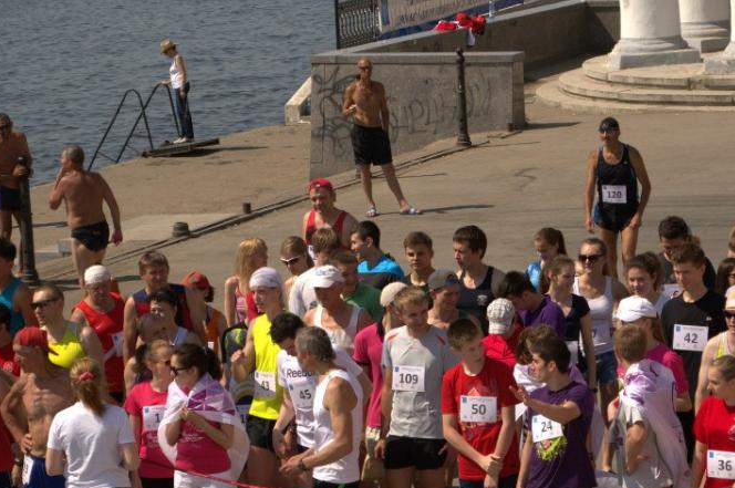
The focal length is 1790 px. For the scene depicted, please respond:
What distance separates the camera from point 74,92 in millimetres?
61331

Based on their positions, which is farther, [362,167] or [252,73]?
[252,73]

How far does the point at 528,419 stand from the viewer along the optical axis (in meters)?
9.41

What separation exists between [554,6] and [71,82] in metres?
32.9

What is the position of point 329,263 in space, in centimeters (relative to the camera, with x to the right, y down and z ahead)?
(-25, 13, 1157)

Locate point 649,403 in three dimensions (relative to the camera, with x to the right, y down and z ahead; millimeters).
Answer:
(1441, 815, 9136)

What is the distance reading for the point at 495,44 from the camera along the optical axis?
32395 millimetres

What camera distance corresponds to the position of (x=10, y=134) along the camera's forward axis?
19742 millimetres

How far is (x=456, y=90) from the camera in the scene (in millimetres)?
26255

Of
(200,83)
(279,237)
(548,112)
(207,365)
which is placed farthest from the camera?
(200,83)

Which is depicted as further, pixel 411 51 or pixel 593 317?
pixel 411 51

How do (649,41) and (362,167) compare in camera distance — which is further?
(649,41)

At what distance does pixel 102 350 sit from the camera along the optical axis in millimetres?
11505

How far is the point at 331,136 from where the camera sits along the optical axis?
91.5 ft

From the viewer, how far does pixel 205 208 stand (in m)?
26.7

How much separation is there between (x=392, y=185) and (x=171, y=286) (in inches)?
346

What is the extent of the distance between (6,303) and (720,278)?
15.7 ft

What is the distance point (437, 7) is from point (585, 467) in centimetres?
2668

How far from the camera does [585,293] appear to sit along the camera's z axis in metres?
11.4

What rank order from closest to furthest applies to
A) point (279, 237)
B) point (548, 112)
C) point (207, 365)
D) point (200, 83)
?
point (207, 365) < point (279, 237) < point (548, 112) < point (200, 83)

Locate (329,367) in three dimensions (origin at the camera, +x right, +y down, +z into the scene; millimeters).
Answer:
(-206, 668, 9656)

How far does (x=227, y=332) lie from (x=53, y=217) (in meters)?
16.2

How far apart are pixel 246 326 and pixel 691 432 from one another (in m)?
2.97
